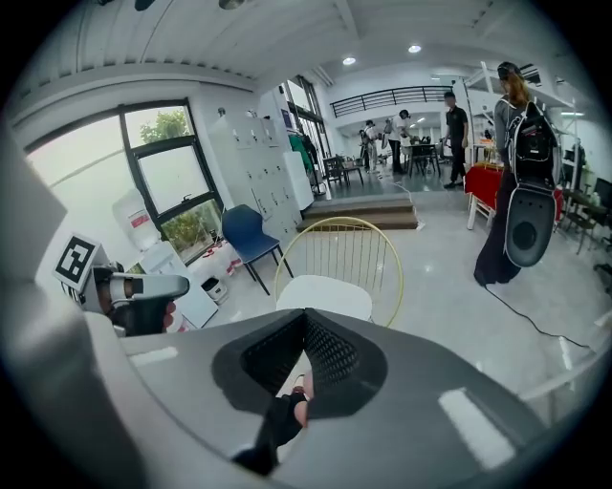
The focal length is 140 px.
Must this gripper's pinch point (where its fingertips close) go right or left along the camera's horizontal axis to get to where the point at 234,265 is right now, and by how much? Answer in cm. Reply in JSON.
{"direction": "left", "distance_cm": 86.1}

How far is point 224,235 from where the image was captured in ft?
4.29

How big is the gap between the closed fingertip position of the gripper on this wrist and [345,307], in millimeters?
510

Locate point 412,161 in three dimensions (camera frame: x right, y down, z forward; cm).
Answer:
(251.7, -185.7, 274.5)

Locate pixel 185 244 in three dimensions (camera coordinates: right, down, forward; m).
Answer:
(-1.631, 0.056, 1.612)

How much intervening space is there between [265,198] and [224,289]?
120.2cm

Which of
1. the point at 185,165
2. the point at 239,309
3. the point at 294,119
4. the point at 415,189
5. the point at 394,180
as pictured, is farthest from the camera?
the point at 294,119

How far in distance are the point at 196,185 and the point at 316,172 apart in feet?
8.29

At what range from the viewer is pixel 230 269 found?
62.31 inches

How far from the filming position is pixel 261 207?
1744 millimetres

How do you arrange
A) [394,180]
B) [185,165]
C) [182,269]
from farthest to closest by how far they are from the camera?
[394,180] → [185,165] → [182,269]

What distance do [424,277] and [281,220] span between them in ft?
6.00

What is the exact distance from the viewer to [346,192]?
281.1 cm

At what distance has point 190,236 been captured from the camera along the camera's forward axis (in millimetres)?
1671

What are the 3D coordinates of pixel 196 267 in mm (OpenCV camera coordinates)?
(-1195, 305, 1340)

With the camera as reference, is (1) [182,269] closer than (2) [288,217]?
Yes

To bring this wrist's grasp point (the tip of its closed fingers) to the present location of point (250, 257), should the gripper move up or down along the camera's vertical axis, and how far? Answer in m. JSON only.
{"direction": "down", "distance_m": 0.102}

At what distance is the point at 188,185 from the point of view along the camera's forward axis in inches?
59.90

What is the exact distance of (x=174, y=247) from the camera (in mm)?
1486

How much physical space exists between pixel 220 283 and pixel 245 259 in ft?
1.59

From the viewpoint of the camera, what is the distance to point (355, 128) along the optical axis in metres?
4.16

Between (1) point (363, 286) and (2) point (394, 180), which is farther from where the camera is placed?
(2) point (394, 180)

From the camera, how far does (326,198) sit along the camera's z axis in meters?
2.82

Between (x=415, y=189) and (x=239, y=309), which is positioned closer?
(x=239, y=309)

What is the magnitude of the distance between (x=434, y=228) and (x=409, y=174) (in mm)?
2108

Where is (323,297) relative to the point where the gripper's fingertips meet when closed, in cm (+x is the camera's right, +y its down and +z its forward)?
(8.2, 20.1, 50.4)

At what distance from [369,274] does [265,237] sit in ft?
3.61
